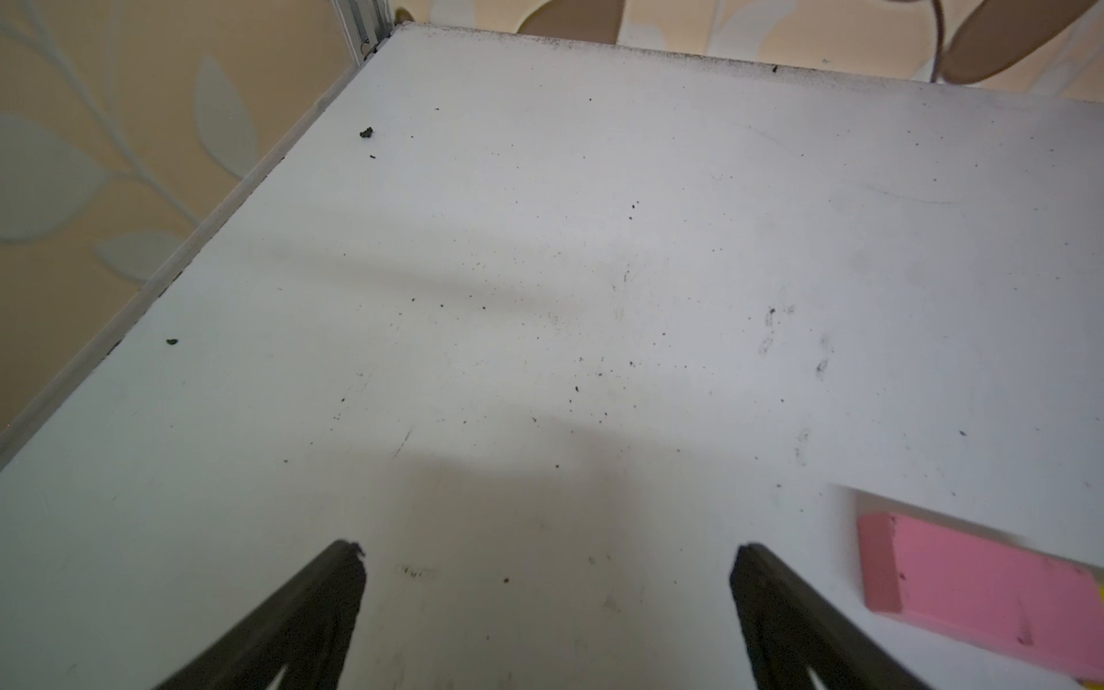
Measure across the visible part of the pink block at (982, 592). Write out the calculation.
Actual size: about 3.2 cm
Opposite edges: (966, 642), (999, 543)
Apparent size = sqrt((999 - 966)^2 + (642 - 543)^2) = 104 px
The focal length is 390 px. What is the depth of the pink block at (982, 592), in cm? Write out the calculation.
Depth = focal length * actual size / apparent size = 390 * 3.2 / 104 = 12.0 cm
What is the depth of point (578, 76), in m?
0.303
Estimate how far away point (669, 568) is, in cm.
13.2
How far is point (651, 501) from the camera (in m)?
0.143
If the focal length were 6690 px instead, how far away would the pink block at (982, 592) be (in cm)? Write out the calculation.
Depth = focal length * actual size / apparent size = 6690 * 3.2 / 104 = 205.8 cm
